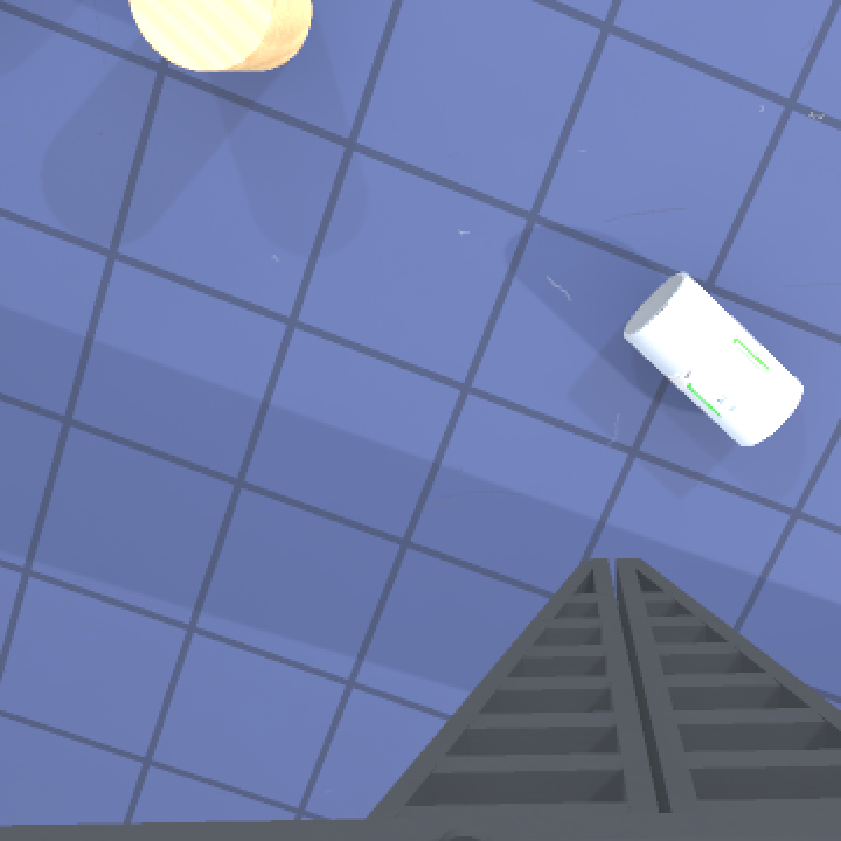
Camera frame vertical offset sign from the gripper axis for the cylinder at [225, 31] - up
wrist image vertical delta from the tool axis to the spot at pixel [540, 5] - up: 8.8 cm
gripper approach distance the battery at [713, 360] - 15.2 cm
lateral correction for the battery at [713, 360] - right
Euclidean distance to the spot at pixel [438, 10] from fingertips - 20.3 cm
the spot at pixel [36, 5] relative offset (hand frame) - left: 15.3 cm, then up: 8.8 cm, then forward: 18.1 cm
